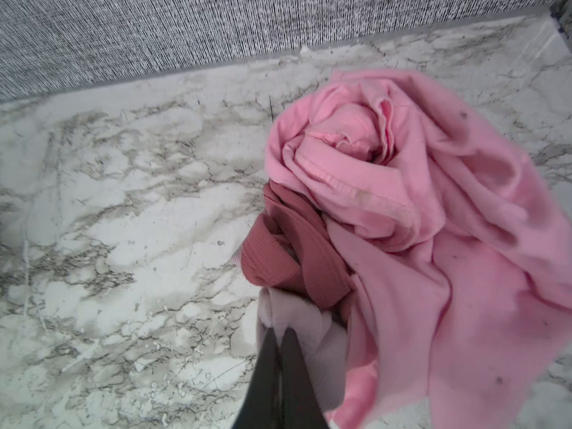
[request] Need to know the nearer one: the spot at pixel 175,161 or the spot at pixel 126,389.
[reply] spot at pixel 126,389
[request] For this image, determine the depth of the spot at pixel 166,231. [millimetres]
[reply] 305
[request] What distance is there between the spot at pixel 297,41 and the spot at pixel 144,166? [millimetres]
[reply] 306
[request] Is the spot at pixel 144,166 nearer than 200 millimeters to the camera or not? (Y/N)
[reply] N.
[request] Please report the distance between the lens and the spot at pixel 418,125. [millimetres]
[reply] 152
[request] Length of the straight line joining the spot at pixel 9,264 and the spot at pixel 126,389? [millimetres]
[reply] 247
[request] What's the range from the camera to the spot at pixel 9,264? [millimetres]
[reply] 325
